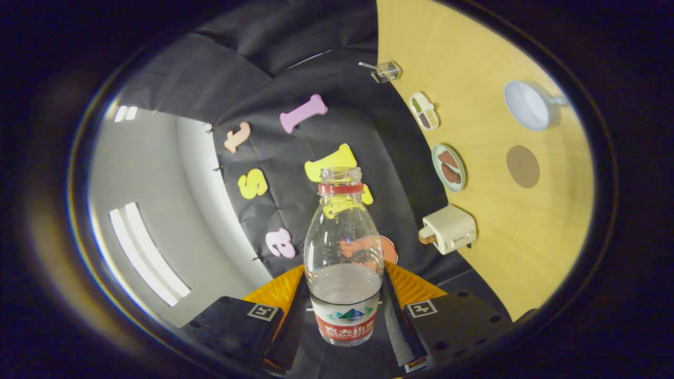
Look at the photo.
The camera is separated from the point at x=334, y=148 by 85.4cm.
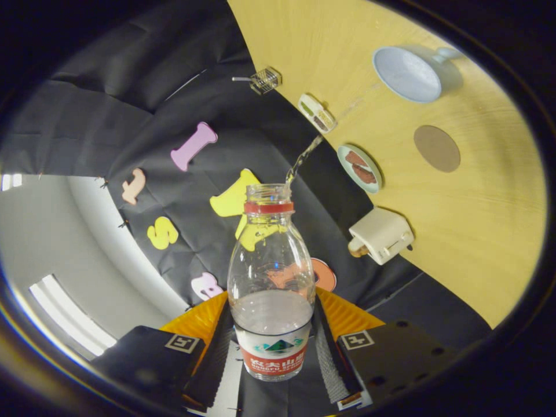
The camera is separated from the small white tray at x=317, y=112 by 51.8cm.
